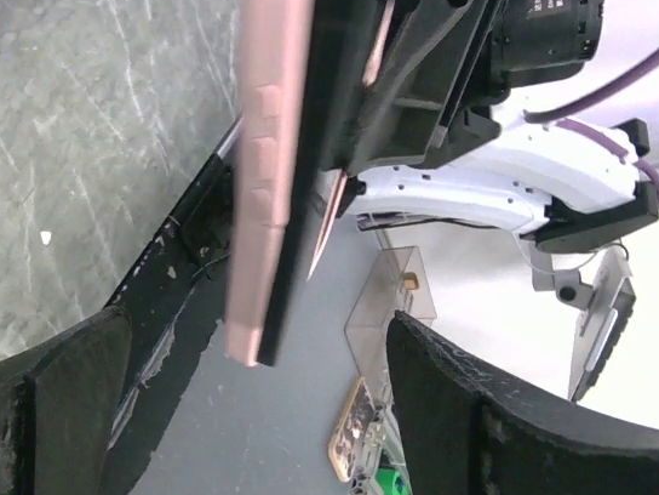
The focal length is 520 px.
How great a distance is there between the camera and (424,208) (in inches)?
20.01

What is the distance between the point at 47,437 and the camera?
0.298 feet

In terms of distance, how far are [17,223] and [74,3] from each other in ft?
0.630

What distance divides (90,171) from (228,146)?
0.644 ft

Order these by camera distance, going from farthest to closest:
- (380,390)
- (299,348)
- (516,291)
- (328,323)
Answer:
(516,291) → (380,390) → (328,323) → (299,348)

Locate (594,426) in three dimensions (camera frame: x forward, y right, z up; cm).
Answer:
(7.4, 3.6, -2.4)

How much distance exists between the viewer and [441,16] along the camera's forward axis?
0.190 m

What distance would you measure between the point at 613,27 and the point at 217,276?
0.536m

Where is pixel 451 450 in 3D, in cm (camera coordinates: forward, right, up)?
(9.4, 2.1, -3.6)

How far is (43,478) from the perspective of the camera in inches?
3.50

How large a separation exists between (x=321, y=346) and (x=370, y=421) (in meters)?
0.189

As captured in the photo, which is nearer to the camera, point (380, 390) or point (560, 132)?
point (560, 132)

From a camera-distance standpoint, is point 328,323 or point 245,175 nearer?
point 245,175

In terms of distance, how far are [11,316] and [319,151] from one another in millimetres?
310

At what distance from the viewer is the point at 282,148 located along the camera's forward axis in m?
0.112

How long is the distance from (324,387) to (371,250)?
0.288 m

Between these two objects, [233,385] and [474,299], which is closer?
[233,385]

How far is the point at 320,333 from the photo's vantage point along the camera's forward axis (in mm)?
723

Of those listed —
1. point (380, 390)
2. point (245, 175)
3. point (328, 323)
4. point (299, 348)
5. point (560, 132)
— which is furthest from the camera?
point (380, 390)

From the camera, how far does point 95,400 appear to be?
0.379 feet

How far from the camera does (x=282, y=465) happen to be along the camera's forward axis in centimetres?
60.6

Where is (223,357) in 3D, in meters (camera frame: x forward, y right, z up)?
(0.525, -0.109, -0.112)

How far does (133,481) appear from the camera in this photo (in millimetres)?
403
